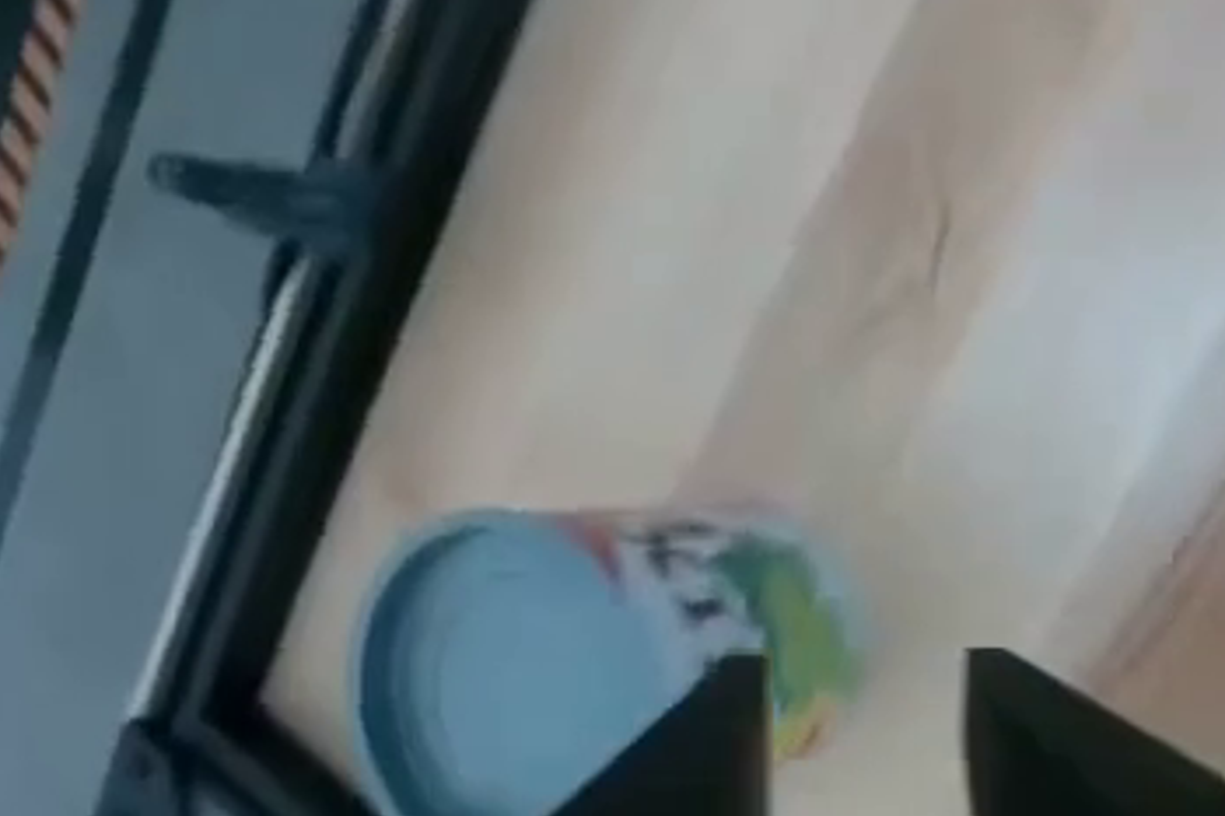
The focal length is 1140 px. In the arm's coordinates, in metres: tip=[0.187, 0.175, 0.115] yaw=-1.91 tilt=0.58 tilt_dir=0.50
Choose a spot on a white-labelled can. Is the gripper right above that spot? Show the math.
White-labelled can: pixel (572, 653)
Going straight down, the gripper lands at: (1091, 615)
Gap right in the image ≈ -0.067 m
Gap up in the image ≈ -0.002 m
Image right, in the arm's axes = (cos(yaw), sin(yaw)) = (cos(-1.91), sin(-1.91)) = (-0.333, -0.943)
Image up, in the arm's axes = (-sin(yaw), cos(yaw)) = (0.943, -0.333)
Move = gap right · image right + gap up · image up = -0.067 · (-0.333, -0.943) + (-0.002) · (0.943, -0.333) = (0.020, 0.064) m
Goal = tip + move = (0.187, 0.175) + (0.020, 0.064) = (0.207, 0.239) m
Length of the move = √(0.020² + 0.064²) = 0.067 m
Lined up (within 0.02 m)? 0.067 ≥ 0.02, so no
